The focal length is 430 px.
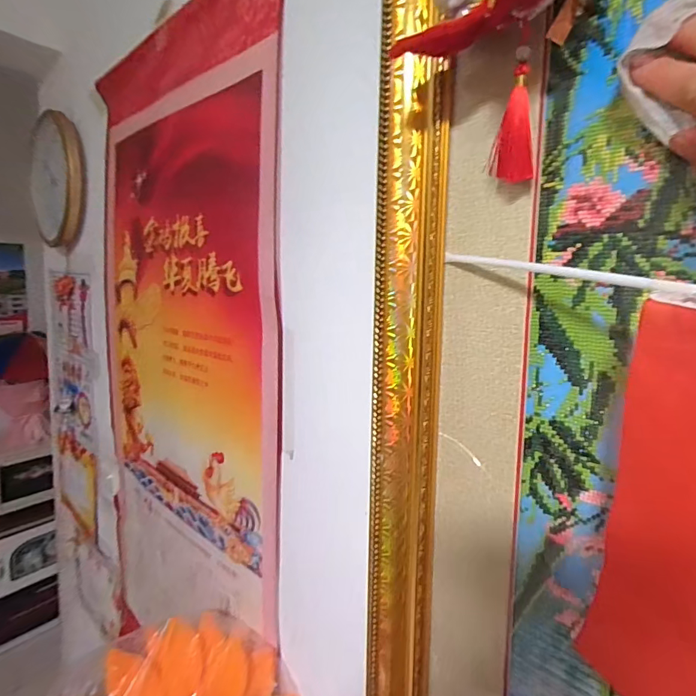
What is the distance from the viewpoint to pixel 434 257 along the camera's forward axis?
331mm

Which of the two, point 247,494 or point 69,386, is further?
point 69,386

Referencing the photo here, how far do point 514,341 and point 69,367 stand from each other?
1038 mm

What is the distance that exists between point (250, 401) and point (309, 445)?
9.6 centimetres

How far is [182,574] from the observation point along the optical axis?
690 mm

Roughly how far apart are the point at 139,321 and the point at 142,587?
48.7 cm

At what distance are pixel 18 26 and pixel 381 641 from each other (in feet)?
3.707

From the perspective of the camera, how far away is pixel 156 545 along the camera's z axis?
0.750 metres

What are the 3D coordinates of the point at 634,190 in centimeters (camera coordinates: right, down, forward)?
(17.2, -9.5, 24.8)

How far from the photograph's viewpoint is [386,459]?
14.84 inches

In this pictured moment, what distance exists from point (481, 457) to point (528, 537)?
0.063 meters

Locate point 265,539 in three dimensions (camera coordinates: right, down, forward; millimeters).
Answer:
(-102, 235, 545)

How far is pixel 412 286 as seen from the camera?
0.346 meters

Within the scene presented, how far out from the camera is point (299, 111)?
452mm

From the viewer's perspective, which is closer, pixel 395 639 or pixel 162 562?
pixel 395 639

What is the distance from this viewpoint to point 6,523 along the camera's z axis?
1623 millimetres

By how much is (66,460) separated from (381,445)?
3.298 feet

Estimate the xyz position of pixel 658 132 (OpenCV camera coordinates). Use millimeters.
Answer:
(171, -119, 224)

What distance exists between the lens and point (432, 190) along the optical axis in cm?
32.2

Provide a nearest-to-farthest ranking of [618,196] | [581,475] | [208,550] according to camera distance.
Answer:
1. [618,196]
2. [581,475]
3. [208,550]

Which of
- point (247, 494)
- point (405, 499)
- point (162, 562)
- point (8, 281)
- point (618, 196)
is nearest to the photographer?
point (618, 196)

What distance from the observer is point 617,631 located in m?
0.236

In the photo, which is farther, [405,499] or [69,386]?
[69,386]
